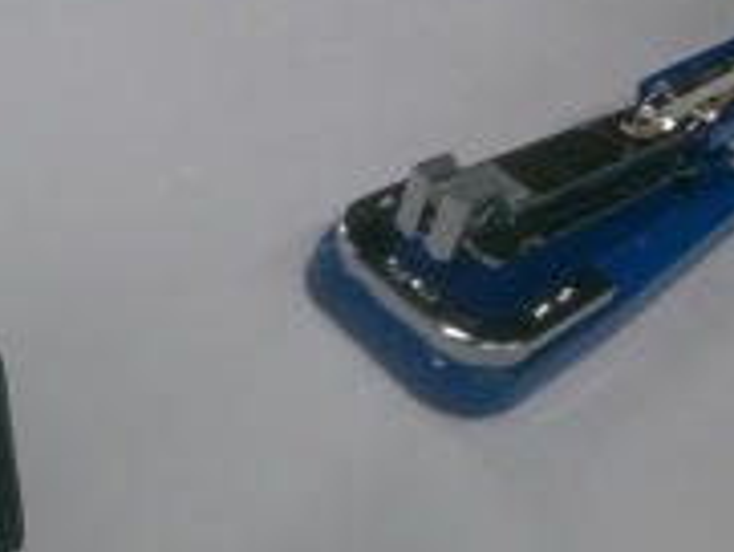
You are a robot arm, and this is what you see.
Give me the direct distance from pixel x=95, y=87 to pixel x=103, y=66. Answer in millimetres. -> Around 11 mm.
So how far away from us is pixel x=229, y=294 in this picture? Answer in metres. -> Around 0.191 m.
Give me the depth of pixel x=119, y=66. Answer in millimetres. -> Somewhere near 247 mm.
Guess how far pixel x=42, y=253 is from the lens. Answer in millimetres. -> 187 mm or so.
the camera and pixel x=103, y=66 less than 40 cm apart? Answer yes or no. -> yes
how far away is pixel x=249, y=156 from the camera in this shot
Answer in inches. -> About 9.1 in.
